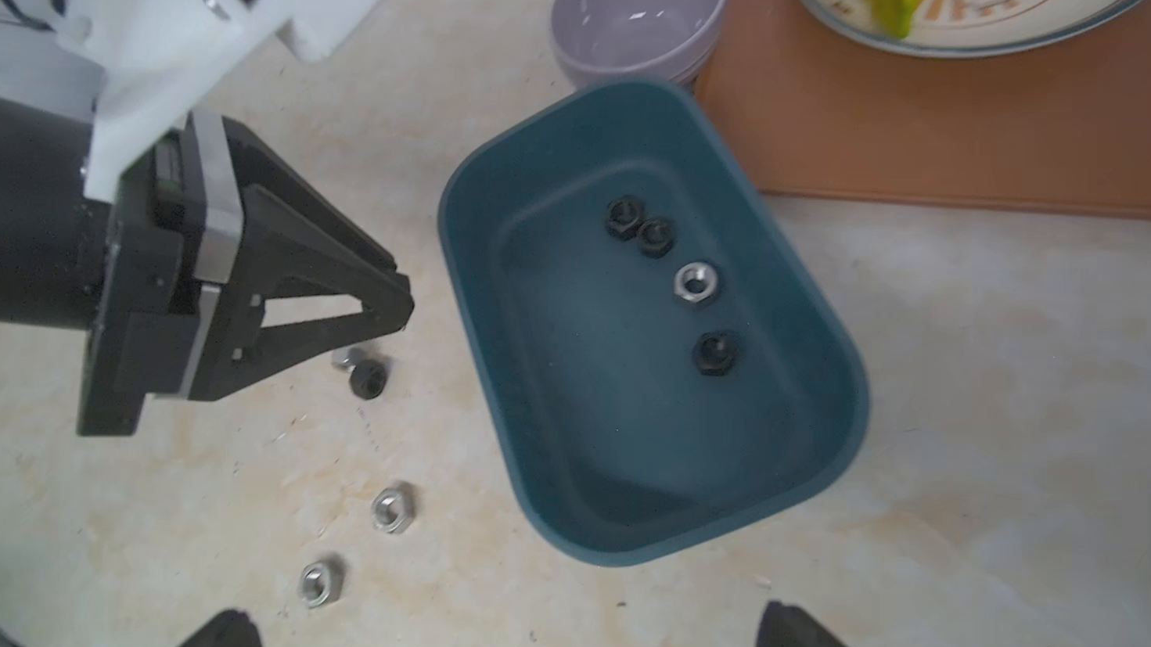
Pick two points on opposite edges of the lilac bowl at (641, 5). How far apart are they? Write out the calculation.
Physical size ≈ 11.4 cm
Opposite edges: (552, 8), (724, 10)
Size in pixels = √((724 - 552)² + (10 - 8)²) = 172 px
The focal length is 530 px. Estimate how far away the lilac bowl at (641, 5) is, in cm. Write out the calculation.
Depth = focal length · physical size / size in pixels = 530 · 11.4 / 172 = 35.1 cm
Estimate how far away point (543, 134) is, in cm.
32.6
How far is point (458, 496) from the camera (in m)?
0.32
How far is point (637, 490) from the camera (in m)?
0.29
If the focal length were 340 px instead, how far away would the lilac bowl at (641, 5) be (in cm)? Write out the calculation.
Depth = focal length · physical size / size in pixels = 340 · 11.4 / 172 = 22.5 cm
